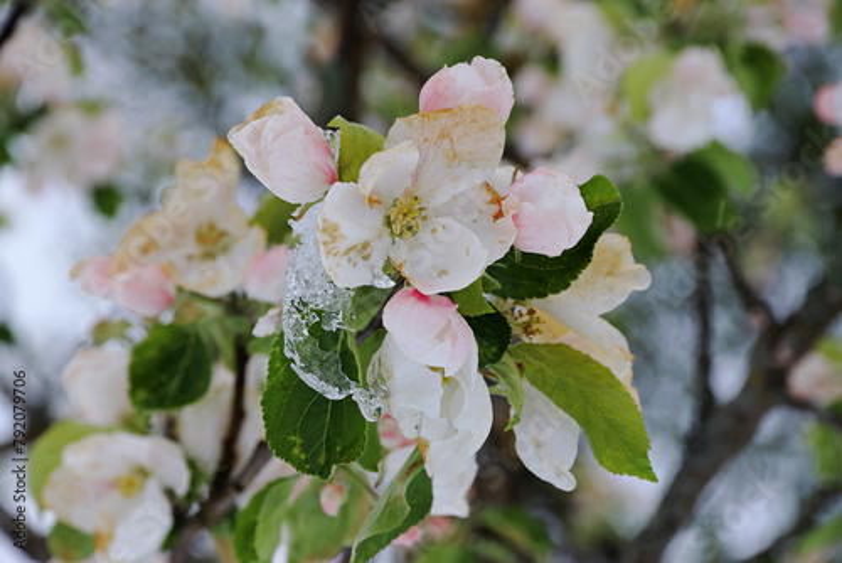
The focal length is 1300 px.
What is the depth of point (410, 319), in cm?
24.2
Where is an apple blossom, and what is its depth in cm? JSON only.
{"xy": [431, 380], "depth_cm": 25.3}
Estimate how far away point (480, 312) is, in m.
0.251
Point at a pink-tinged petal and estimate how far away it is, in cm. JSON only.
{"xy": [450, 149], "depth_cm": 24.7}
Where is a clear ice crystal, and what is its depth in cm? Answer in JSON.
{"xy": [314, 309], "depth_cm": 24.8}
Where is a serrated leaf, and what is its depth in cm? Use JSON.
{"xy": [309, 422], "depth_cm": 26.1}
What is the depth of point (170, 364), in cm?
33.9
